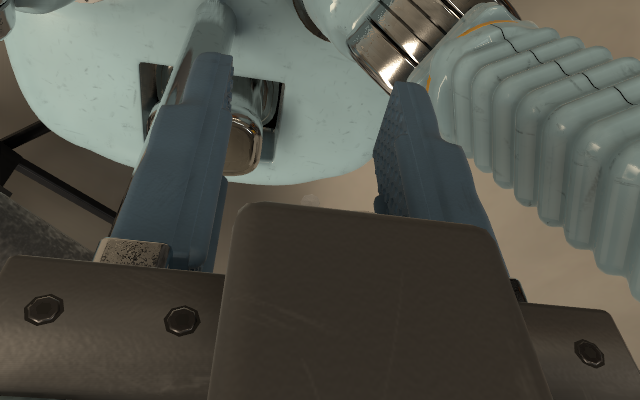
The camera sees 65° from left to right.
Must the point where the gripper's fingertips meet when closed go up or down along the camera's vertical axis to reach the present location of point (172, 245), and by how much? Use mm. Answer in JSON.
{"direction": "down", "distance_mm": 37}

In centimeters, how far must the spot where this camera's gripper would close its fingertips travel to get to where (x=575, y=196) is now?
15.3

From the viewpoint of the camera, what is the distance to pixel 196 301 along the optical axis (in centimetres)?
7.0

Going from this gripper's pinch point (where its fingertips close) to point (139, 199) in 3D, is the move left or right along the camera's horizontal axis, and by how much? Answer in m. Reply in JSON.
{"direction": "left", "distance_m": 0.031}

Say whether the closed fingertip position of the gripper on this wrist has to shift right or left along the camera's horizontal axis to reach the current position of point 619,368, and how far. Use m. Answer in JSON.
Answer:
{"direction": "right", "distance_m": 0.049}

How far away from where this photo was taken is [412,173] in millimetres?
118

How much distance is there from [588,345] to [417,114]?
7.6 cm

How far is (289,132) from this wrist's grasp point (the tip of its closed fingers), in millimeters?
549

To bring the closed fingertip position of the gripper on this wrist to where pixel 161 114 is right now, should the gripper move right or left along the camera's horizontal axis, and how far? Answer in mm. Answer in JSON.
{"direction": "left", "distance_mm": 33}

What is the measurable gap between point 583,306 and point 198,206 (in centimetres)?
209.0

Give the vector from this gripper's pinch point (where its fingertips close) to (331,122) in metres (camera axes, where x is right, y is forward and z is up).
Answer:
(0.020, 0.535, 0.078)

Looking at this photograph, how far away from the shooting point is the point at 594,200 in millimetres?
233

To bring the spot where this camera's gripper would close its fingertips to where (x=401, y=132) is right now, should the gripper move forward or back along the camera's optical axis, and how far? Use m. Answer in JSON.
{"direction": "back", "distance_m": 0.020}

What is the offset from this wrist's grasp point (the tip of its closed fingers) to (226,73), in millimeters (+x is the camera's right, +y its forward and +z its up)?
(-22, -21, 5)

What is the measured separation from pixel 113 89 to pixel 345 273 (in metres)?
0.671

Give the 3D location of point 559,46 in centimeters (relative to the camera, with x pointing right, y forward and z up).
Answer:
(14.0, 29.1, 9.0)

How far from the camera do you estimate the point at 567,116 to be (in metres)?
0.235

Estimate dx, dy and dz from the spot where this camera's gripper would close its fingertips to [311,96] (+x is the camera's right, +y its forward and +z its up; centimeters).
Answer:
(-0.8, 50.6, 10.8)

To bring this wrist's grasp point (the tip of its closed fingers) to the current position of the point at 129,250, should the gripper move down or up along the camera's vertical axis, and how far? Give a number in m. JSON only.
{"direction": "down", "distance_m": 0.038}

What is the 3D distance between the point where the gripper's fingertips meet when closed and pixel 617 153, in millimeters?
141
